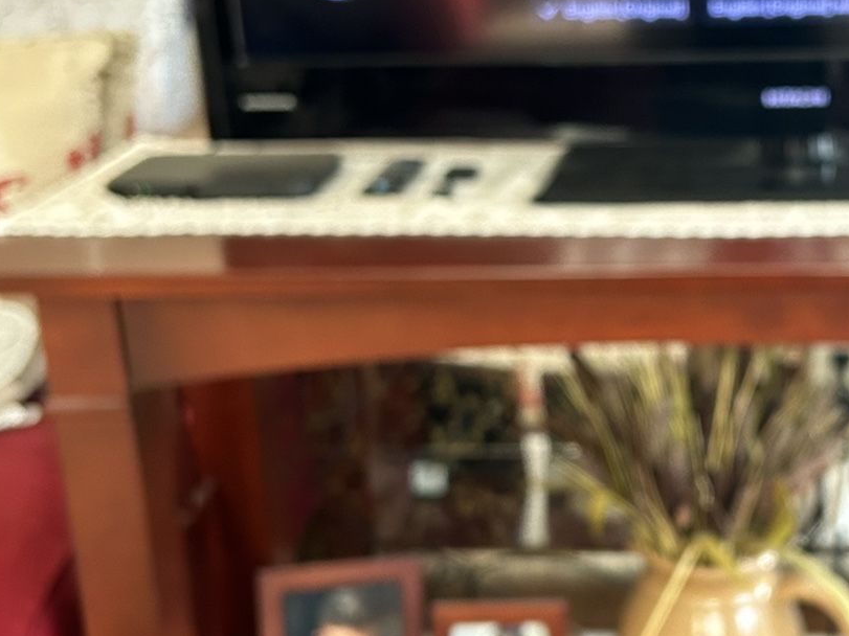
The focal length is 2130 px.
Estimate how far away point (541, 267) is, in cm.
154.2
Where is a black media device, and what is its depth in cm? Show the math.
Pixel: (229, 178)
Endpoints: (108, 183), (337, 172)
Size in pixels = √((337 - 108)² + (183 - 172)²) = 229 px
Physical size ≈ 18.4 cm
Depth = focal length · physical size / size in pixels = 2130 · 18.4 / 229 = 171.1 cm
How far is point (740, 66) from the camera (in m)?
1.703
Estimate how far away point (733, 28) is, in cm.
170.0
